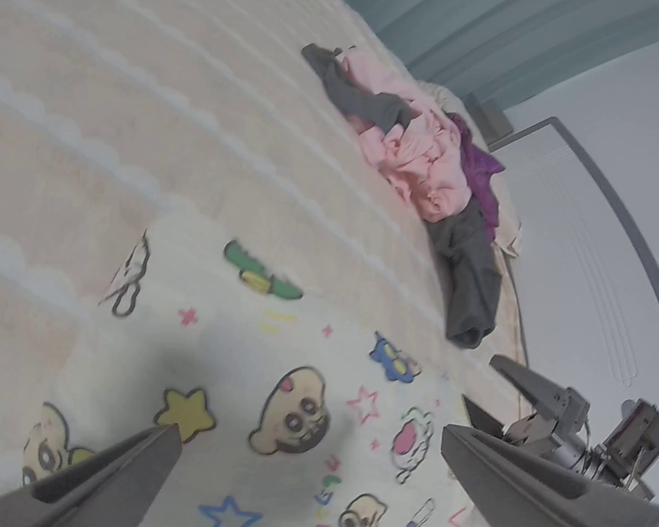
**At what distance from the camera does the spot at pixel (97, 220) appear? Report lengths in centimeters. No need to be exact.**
12

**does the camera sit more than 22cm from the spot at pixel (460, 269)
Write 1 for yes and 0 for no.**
1

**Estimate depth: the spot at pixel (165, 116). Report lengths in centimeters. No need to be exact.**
17

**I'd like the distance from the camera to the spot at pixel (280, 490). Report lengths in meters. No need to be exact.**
0.10

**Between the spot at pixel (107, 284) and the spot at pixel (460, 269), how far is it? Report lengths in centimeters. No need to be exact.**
39

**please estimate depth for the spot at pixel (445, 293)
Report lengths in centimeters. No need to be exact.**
41

